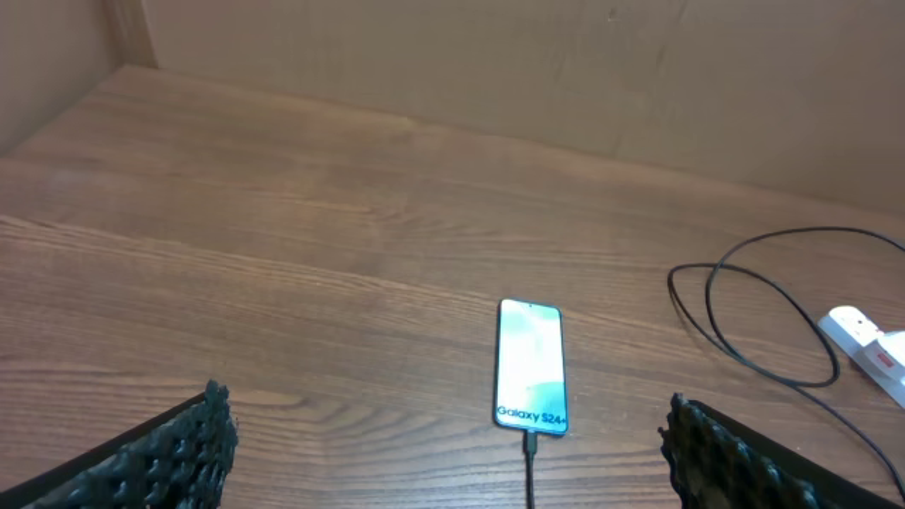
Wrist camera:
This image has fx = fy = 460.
Question: Give the lateral move that would center the gripper on the phone.
A: left: 8.0cm B: right: 8.0cm
Answer: B

Question: How deep is the phone relative to the fingertips, in the gripper's pointing direction?
A: 43.8cm B: 18.4cm C: 28.4cm D: 67.6cm
Answer: C

